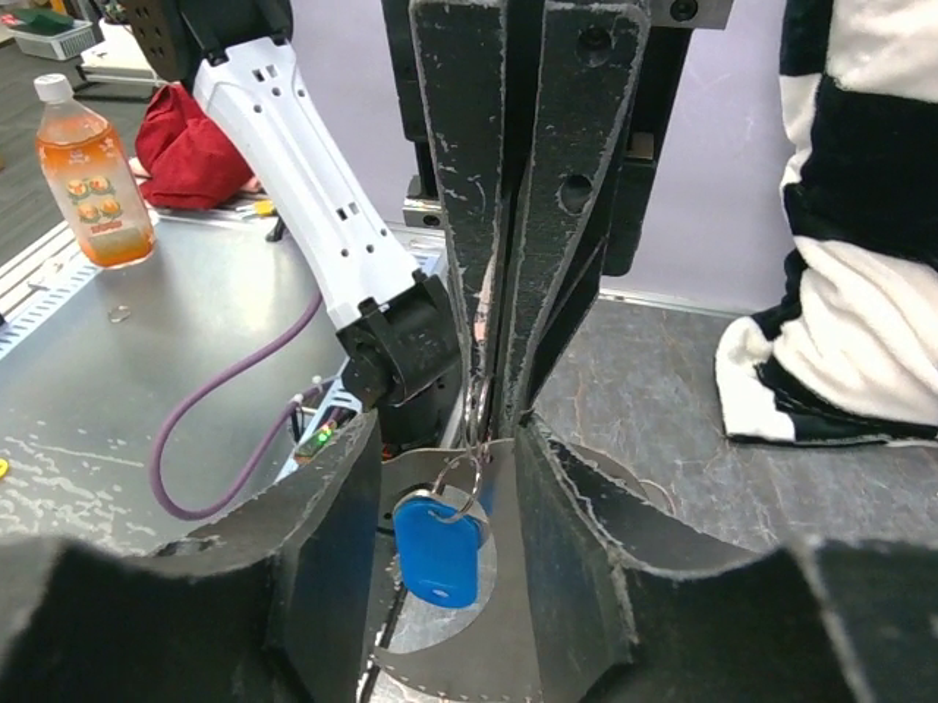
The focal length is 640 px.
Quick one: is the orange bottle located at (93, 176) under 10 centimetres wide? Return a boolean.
True
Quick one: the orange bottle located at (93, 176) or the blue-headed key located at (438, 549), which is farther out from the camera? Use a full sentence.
As for the blue-headed key located at (438, 549) and the orange bottle located at (93, 176), the farther away is the orange bottle.
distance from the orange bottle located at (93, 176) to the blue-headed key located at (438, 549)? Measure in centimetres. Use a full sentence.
The orange bottle located at (93, 176) and the blue-headed key located at (438, 549) sit about 65.5 centimetres from each other.
